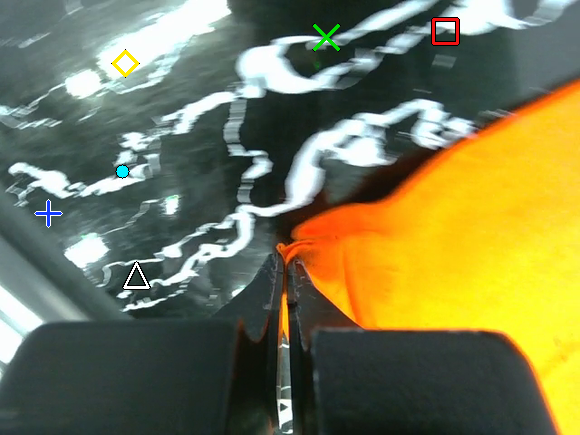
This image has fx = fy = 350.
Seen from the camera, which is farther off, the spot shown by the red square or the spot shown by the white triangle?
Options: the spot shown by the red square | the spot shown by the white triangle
the spot shown by the white triangle
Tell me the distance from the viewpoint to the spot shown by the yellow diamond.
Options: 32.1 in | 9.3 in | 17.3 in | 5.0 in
5.0 in
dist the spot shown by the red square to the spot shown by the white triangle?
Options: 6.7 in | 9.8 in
6.7 in
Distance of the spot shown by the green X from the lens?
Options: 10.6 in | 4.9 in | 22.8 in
4.9 in
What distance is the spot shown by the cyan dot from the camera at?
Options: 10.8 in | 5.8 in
5.8 in
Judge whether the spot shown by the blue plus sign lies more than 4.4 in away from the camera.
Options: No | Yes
Yes
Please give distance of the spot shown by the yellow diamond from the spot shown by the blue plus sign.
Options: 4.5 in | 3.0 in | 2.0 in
3.0 in
